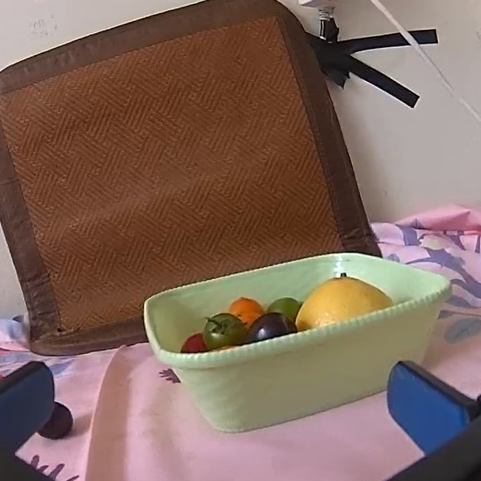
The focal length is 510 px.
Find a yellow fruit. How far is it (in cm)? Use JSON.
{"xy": [342, 297], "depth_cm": 27.7}
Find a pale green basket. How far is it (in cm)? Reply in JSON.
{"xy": [300, 374], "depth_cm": 24.9}
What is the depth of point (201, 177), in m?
0.536
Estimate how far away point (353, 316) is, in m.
0.267
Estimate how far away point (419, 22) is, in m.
0.554
